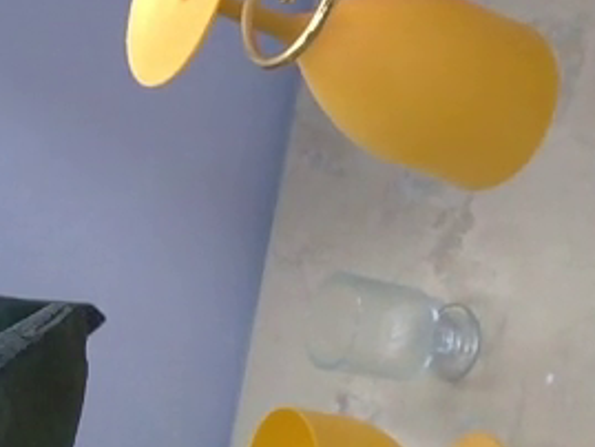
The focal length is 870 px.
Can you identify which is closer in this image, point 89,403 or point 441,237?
point 441,237

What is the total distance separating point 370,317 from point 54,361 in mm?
474

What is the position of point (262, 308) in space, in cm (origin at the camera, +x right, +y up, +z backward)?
(-3.6, -8.9, -91.6)

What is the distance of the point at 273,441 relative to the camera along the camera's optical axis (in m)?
0.54

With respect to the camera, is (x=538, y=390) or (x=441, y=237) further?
(x=441, y=237)

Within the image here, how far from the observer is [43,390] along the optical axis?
0.430 ft

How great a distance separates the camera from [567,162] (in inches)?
23.39

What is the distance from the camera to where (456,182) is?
0.39 m

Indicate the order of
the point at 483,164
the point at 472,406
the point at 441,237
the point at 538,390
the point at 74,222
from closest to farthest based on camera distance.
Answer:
the point at 483,164 → the point at 538,390 → the point at 472,406 → the point at 441,237 → the point at 74,222

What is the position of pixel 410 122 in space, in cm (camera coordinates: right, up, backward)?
(4.7, 4.1, -35.5)

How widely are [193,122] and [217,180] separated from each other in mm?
67

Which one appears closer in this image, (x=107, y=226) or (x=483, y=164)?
(x=483, y=164)

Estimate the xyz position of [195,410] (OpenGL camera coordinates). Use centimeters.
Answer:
(-10.8, -20.0, -94.2)

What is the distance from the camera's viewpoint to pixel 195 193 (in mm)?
943

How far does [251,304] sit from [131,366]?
150 mm

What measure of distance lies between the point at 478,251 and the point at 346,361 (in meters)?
0.14

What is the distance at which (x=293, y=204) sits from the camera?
905mm

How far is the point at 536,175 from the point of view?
61.7cm

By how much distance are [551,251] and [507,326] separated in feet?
0.21

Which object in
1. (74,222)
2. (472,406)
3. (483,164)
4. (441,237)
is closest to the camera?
(483,164)

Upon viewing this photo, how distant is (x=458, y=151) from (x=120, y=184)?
587mm

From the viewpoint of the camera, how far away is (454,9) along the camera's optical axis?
35.6 cm

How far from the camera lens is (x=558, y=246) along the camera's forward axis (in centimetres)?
58.5
